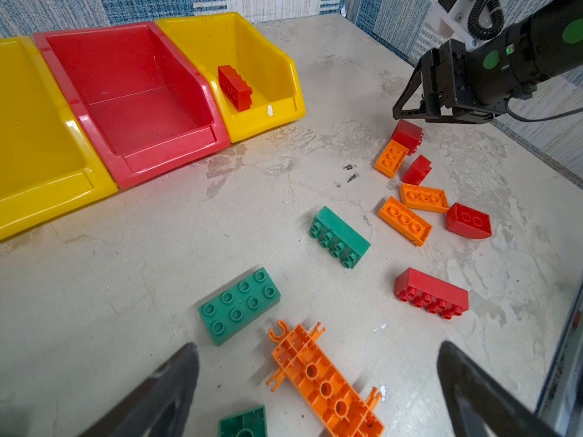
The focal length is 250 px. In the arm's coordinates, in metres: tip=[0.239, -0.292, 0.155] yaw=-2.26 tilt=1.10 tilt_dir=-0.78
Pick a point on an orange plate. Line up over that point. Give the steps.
Orange plate: pixel (346, 415)
Going straight down, the gripper lands at: (286, 378)
Error right in the picture ≈ 0.048 m
Error up in the picture ≈ -0.021 m
Picture right, in the arm's axes = (cos(yaw), sin(yaw)) = (cos(-2.26), sin(-2.26)) = (-0.636, -0.772)
Picture up, in the arm's axes = (-sin(yaw), cos(yaw)) = (0.772, -0.636)
Move = error right · picture right + error up · picture up = 0.048 · (-0.636, -0.772) + (-0.021) · (0.772, -0.636) = (-0.047, -0.024) m
Target = tip + move = (0.239, -0.292) + (-0.047, -0.024) = (0.192, -0.316) m
Distance to move = √((-0.047)² + (-0.024)²) = 0.053 m
Lined up before moving (within 0.02 m)? 0.053 ≥ 0.02, so no
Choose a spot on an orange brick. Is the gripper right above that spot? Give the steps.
Orange brick: pixel (407, 223)
Going straight down, the gripper lands at: (286, 378)
Error right in the picture ≈ 0.143 m
Error up in the picture ≈ 0.155 m
Picture right, in the arm's axes = (cos(yaw), sin(yaw)) = (cos(-2.26), sin(-2.26)) = (-0.636, -0.772)
Picture up, in the arm's axes = (-sin(yaw), cos(yaw)) = (0.772, -0.636)
Move = error right · picture right + error up · picture up = 0.143 · (-0.636, -0.772) + 0.155 · (0.772, -0.636) = (0.029, -0.209) m
Target = tip + move = (0.239, -0.292) + (0.029, -0.209) = (0.268, -0.501) m
Distance to move = √(0.029² + (-0.209)²) = 0.211 m
Lined up (within 0.02 m)? 0.211 ≥ 0.02, so no
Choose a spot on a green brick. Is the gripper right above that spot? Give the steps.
Green brick: pixel (241, 304)
Going straight down, the gripper lands at: (286, 378)
Error right in the picture ≈ -0.042 m
Error up in the picture ≈ 0.052 m
Picture right, in the arm's axes = (cos(yaw), sin(yaw)) = (cos(-2.26), sin(-2.26)) = (-0.636, -0.772)
Picture up, in the arm's axes = (-sin(yaw), cos(yaw)) = (0.772, -0.636)
Move = error right · picture right + error up · picture up = -0.042 · (-0.636, -0.772) + 0.052 · (0.772, -0.636) = (0.067, -0.001) m
Target = tip + move = (0.239, -0.292) + (0.067, -0.001) = (0.306, -0.293) m
Distance to move = √(0.067² + (-0.001)²) = 0.067 m
Lined up (within 0.02 m)? 0.067 ≥ 0.02, so no
